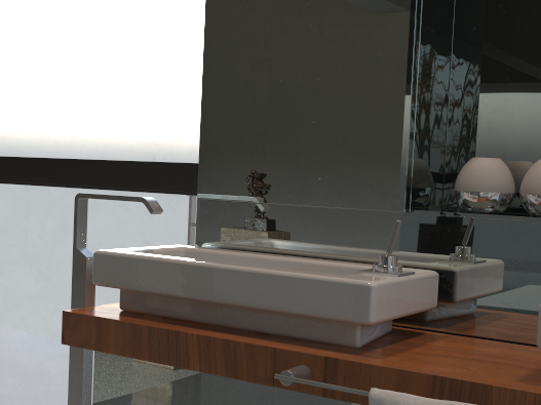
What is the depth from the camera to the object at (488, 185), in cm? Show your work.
Edges: (454, 185), (515, 185)
True size parallel to the image plane ≈ 14.3 cm
Size in pixels = 515 - 454 = 61 px
Focal length ≈ 910 px
Depth = focal length × true size / size in pixels = 910 × 14.3 / 61 = 213.3 cm
